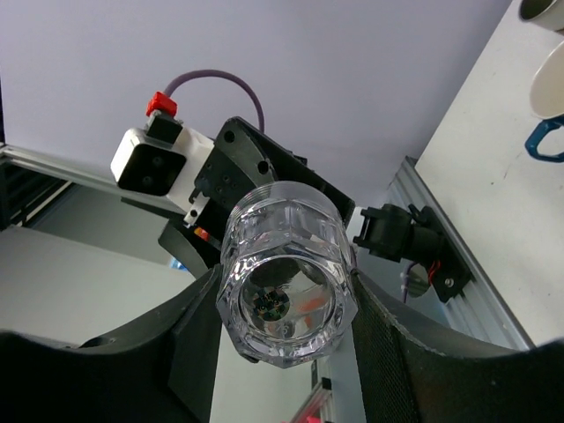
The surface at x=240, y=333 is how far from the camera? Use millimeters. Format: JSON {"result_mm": 110}
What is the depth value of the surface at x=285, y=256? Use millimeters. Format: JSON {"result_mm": 109}
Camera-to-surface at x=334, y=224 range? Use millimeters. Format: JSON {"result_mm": 139}
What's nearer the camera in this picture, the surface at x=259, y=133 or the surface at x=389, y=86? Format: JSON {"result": "surface at x=259, y=133"}
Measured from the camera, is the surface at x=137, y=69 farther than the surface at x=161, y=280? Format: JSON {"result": false}
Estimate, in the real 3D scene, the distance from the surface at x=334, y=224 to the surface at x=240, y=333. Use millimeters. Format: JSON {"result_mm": 56}
